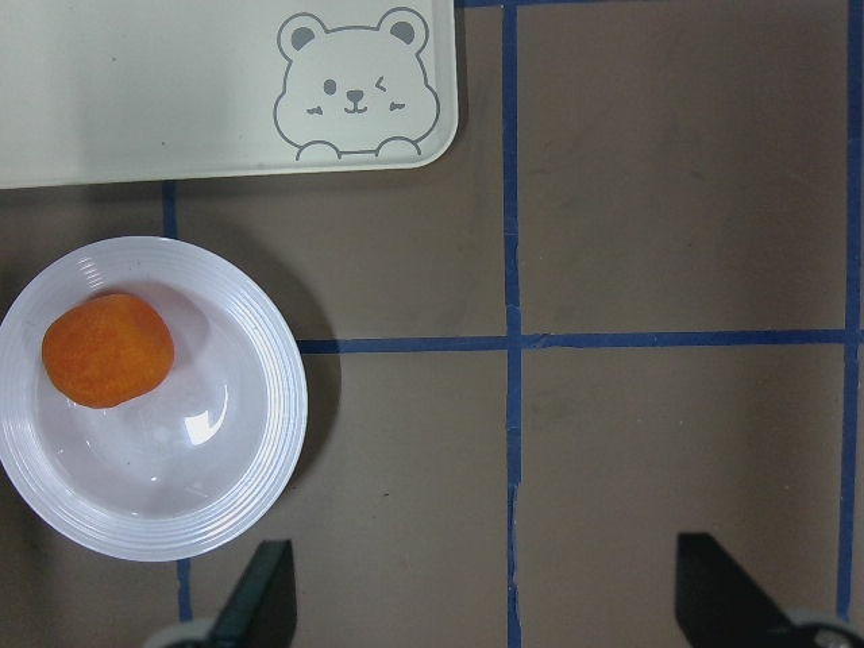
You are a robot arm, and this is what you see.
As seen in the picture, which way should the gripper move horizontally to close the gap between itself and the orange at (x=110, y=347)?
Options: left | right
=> left
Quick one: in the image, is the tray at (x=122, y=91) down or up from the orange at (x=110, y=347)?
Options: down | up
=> up
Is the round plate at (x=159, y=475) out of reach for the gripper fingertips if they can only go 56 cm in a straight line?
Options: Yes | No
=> No
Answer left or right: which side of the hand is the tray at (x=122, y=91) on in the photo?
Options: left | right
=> left
